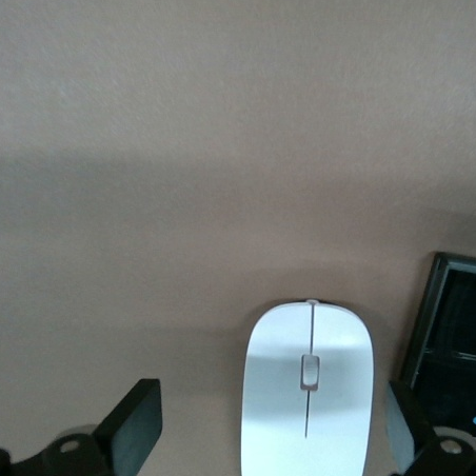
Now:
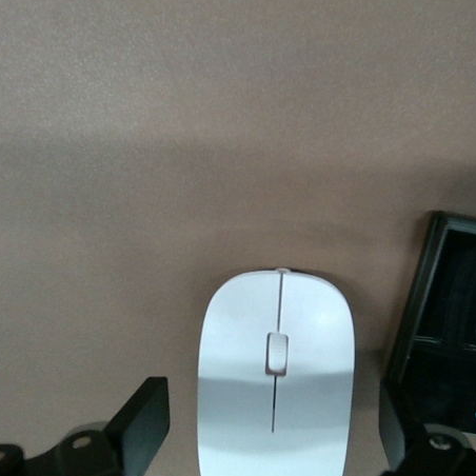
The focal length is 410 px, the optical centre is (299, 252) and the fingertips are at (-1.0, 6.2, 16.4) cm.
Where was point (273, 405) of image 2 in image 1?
[307, 415]
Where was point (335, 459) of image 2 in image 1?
[356, 461]
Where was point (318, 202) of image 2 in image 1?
[341, 245]
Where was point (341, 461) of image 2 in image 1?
[361, 463]
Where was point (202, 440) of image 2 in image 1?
[245, 447]
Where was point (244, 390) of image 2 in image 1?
[282, 403]
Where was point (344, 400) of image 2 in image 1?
[365, 410]
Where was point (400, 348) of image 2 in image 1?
[409, 365]
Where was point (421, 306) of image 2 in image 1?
[428, 330]
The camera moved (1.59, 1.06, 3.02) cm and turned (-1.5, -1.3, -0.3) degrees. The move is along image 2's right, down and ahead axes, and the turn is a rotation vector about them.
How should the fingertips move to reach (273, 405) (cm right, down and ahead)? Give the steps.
Match in image 1: (307, 415)
Lens distortion: small
Corrected for the turn = (307, 415) rotated by (1.5, 1.3, 0.3) degrees = (315, 403)
Shift in x = 315 − 273 = 42 px
Pixels from centre = 315 − 299 = 16 px
Depth = (focal length × move right − pixels from centre × move ahead) ÷ shift = (410 × 1.59 − 16 × 3.02) ÷ 42 = (651.9 − 48.32) ÷ 42 = 603.58 ÷ 42 = 14.4 cm
Right of the camera = (x − centre x) × depth ÷ focal length = (273 − 299) × 14.4 ÷ 410 = -0.9 cm
Down from the camera = (y − centre y) × depth ÷ focal length = (405 − 252) × 14.4 ÷ 410 = 5.4 cm
Offset = (right, down, depth) − fingertips = (-0.9, 5.4, 14.4) − (-1.0, 6.2, 16.4) = (0.1, -0.8, -2.0) cm
Between the fingers? yes
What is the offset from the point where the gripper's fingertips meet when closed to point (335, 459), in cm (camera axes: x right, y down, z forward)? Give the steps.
Match in image 1: (356, 461)
Lens distortion: small
Corrected for the turn = (356, 461) rotated by (1.5, 1.3, 0.3) degrees = (364, 449)
Shift in x = 364 − 335 = 29 px
Pixels from centre = 364 − 299 = 65 px
Depth = (focal length × move right − pixels from centre × move ahead) ÷ shift = (410 × 1.59 − 65 × 3.02) ÷ 29 = (651.9 − 196.3) ÷ 29 = 455.6 ÷ 29 = 15.7 cm
Right of the camera = (x − centre x) × depth ÷ focal length = (335 − 299) × 15.7 ÷ 410 = 1.4 cm
Down from the camera = (y − centre y) × depth ÷ focal length = (459 − 252) × 15.7 ÷ 410 = 7.9 cm
Offset = (right, down, depth) − fingertips = (1.4, 7.9, 15.7) − (-1.0, 6.2, 16.4) = (2.4, 1.7, -0.7) cm
Between the fingers? maybe
